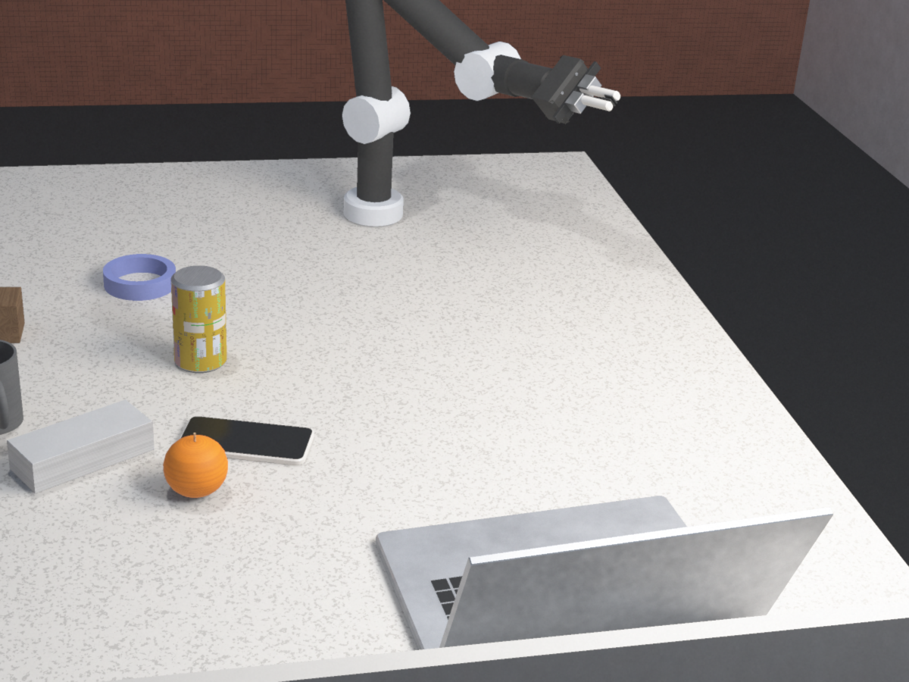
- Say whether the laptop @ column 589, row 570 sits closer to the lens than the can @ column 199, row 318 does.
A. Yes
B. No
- A. Yes
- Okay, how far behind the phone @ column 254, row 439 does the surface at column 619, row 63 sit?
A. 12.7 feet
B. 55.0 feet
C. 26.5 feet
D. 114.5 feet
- A. 12.7 feet
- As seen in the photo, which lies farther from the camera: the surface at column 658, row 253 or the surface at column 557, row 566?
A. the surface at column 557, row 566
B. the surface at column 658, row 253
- B. the surface at column 658, row 253
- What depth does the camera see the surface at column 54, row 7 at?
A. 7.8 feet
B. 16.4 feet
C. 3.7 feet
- B. 16.4 feet
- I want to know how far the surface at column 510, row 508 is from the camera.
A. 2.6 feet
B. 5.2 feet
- B. 5.2 feet
